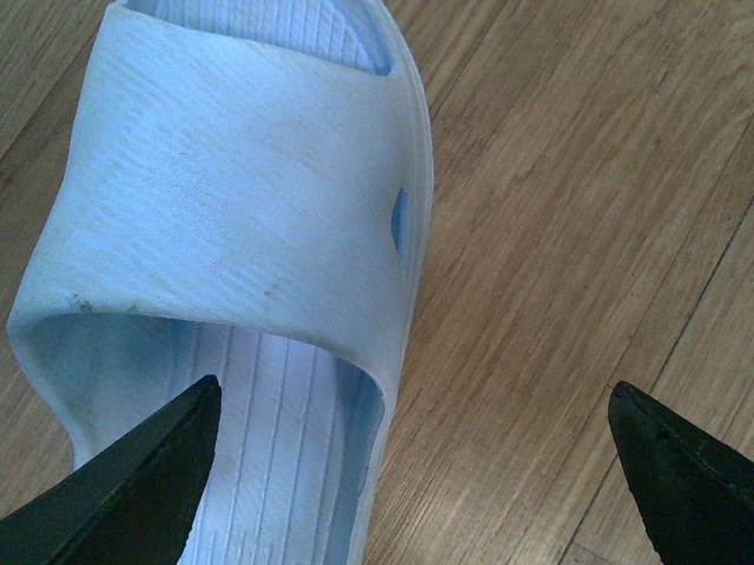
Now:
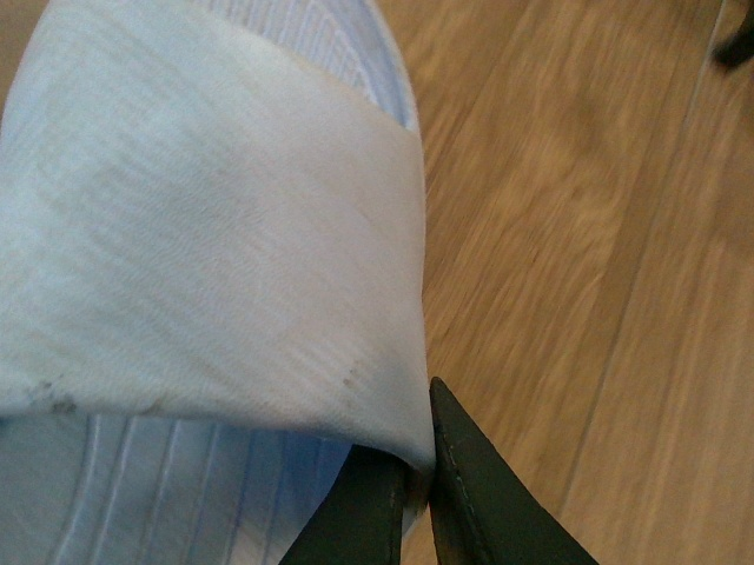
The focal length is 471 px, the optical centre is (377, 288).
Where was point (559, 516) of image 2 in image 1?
hidden
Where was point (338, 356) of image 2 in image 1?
moved
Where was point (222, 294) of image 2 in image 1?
moved
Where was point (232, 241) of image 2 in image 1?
moved
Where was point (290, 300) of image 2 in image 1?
moved
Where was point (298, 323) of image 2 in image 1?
moved
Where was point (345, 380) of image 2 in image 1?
moved
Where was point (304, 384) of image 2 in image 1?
moved
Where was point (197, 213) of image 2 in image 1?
moved
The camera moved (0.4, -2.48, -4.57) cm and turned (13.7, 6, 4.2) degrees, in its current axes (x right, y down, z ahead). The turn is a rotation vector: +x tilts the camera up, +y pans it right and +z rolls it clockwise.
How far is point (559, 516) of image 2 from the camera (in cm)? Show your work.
In image 1: hidden, so can't triangulate
Depth ≈ 21.5 cm
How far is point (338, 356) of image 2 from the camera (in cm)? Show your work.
In image 1: it moved, so can't triangulate
Depth ≈ 6.8 cm
